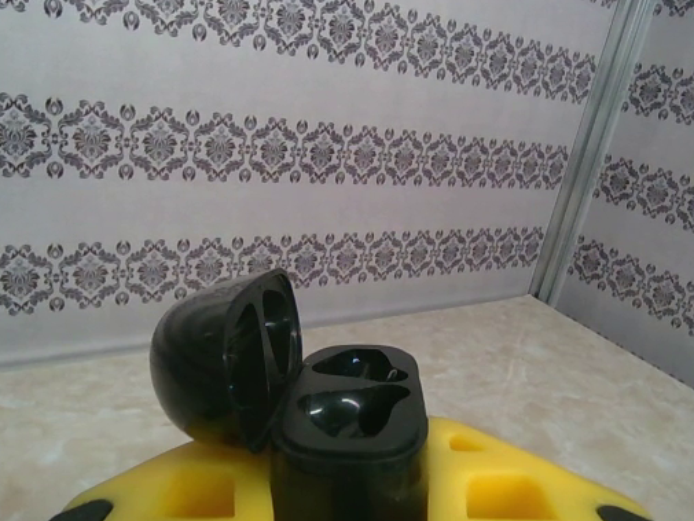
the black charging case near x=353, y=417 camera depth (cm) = 8.1
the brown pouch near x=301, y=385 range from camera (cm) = Not in view.
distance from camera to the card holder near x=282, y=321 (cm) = Card holder not found.
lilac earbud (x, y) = Not found.
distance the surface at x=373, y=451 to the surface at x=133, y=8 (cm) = 49.9
